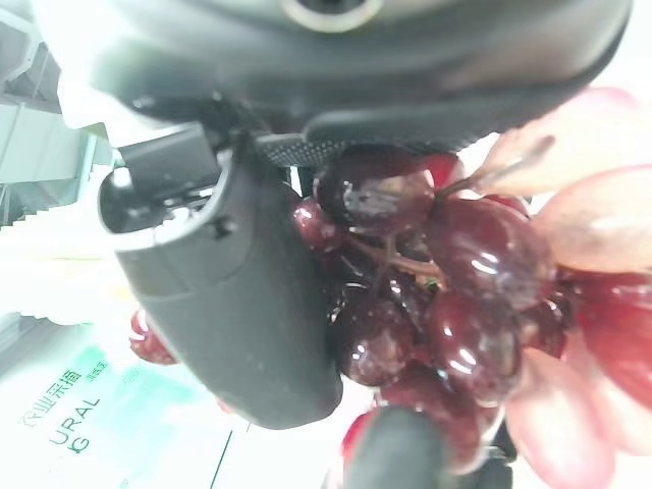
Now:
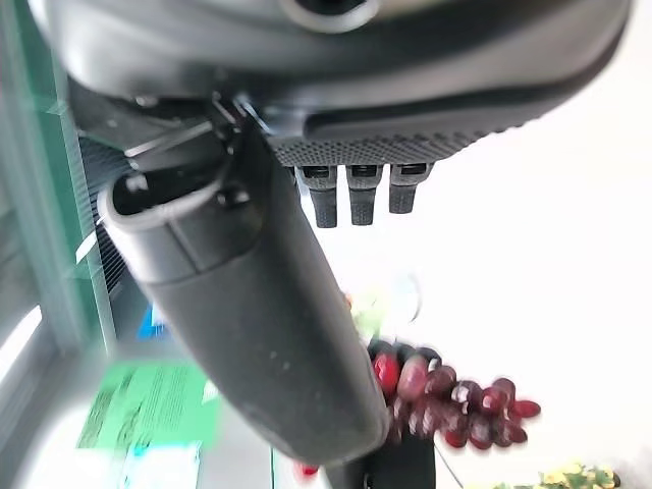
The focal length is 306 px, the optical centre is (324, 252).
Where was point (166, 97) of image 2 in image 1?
on the gripper
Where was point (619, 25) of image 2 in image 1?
on the gripper
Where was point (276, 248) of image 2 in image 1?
on the gripper
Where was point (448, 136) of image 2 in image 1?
on the gripper
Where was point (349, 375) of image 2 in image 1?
on the gripper
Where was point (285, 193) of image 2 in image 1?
on the gripper
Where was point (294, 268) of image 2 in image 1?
on the gripper
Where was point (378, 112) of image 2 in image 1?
on the gripper
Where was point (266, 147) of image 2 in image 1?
on the gripper
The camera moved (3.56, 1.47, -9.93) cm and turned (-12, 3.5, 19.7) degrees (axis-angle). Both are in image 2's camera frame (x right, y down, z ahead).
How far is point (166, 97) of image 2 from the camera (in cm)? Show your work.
Match in image 1: it moves with the camera, so can't triangulate
Depth ≈ 4.9 cm
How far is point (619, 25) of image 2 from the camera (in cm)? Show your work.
Match in image 1: it moves with the camera, so can't triangulate
Depth ≈ 4.5 cm
